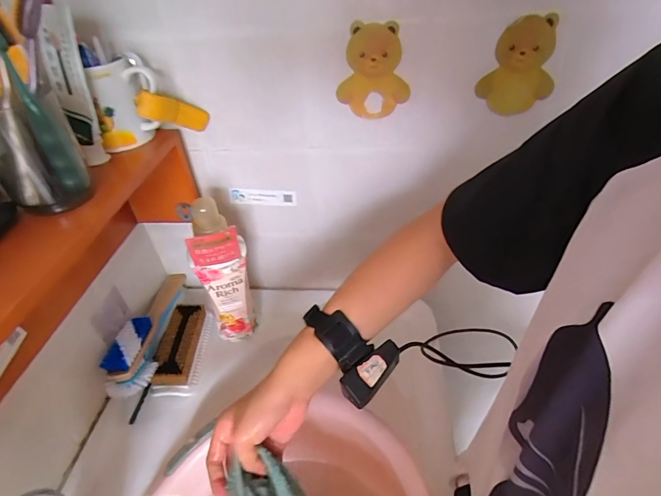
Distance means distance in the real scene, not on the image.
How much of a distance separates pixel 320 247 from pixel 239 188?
0.157m

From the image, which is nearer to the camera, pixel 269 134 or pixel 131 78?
pixel 131 78

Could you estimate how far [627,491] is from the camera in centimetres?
16.7

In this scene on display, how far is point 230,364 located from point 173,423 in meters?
0.114

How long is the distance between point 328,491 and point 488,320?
414mm

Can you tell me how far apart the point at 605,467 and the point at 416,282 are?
248mm

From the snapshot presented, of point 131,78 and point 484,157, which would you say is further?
point 484,157

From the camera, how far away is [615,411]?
18.2cm

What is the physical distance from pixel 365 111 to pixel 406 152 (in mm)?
80

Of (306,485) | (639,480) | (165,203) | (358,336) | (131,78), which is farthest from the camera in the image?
(165,203)

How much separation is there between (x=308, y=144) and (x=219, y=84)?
0.135 m

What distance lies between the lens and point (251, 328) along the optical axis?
2.147 ft

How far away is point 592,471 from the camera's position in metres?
0.186

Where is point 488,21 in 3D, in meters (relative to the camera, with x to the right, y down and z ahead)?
(0.171, -0.246, 0.429)

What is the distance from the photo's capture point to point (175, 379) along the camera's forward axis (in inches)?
22.42

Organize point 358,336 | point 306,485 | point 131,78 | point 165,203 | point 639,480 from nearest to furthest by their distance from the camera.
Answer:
point 639,480 → point 358,336 → point 131,78 → point 306,485 → point 165,203

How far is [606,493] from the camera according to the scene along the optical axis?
175mm

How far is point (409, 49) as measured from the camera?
1.478 feet

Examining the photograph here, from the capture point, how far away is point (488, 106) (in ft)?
1.595

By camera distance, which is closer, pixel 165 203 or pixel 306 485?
pixel 306 485

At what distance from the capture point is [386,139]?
0.528m

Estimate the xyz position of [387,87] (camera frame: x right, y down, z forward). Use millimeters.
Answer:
(70, -195, 479)

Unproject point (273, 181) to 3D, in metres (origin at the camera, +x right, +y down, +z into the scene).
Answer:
(-0.084, -0.098, 0.585)
